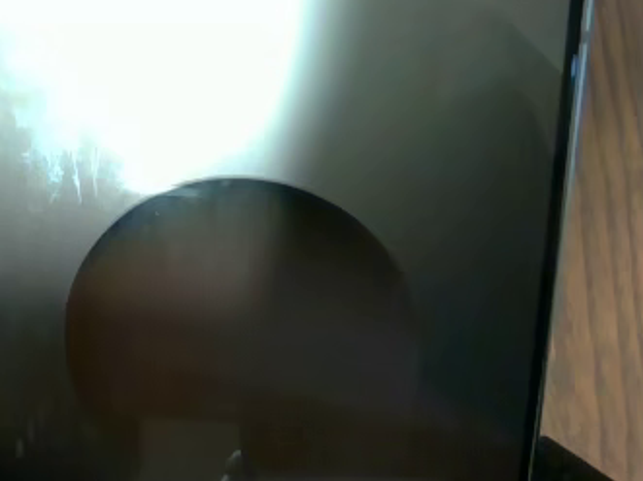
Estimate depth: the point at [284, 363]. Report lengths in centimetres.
It's about 7.7 cm away.

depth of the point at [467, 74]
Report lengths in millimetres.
Its depth is about 68 mm.

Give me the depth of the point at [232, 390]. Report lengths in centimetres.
Maybe 7.7 cm.

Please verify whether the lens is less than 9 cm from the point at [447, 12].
Yes.

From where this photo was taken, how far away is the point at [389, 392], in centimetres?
Roughly 7.8 cm.

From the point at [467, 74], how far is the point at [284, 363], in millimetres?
Close to 39 mm.

